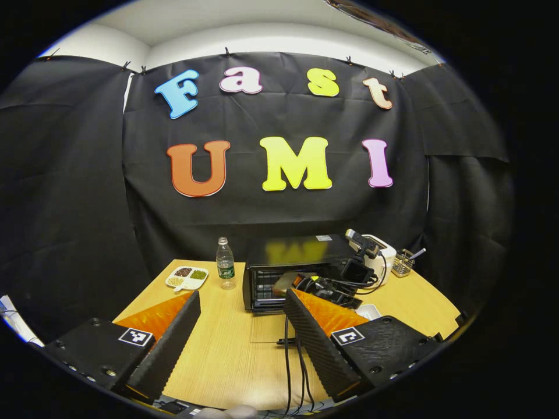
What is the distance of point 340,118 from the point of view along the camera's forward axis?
82.7cm

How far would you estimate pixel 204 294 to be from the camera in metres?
0.513

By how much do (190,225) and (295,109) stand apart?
2.663 feet

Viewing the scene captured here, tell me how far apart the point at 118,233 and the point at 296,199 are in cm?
84.1

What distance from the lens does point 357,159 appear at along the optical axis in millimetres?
837

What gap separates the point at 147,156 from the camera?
680mm

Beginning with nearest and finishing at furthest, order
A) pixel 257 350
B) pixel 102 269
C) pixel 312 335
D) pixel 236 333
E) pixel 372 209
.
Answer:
1. pixel 312 335
2. pixel 257 350
3. pixel 236 333
4. pixel 102 269
5. pixel 372 209

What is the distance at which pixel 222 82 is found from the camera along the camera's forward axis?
705 millimetres

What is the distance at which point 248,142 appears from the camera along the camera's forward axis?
2.585ft

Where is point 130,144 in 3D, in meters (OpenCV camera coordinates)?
(-0.687, -0.368, 0.623)

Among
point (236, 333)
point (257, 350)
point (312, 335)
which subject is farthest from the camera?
point (236, 333)

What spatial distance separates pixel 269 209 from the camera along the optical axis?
2.672 feet

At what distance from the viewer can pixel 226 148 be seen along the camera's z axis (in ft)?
2.542

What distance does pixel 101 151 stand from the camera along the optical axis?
47.8cm

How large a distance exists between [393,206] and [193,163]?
1042 millimetres

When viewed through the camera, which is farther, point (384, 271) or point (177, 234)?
point (177, 234)

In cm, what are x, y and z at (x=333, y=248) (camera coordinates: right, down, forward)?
(15.8, 12.5, 50.9)

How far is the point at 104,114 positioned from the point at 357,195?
1279 millimetres

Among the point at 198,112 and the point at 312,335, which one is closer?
the point at 312,335

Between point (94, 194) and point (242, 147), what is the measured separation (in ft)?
2.314

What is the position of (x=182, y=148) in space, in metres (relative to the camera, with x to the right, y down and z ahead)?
(-0.434, -0.327, 0.730)

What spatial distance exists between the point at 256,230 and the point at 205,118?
654mm

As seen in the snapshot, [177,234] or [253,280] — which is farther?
[177,234]
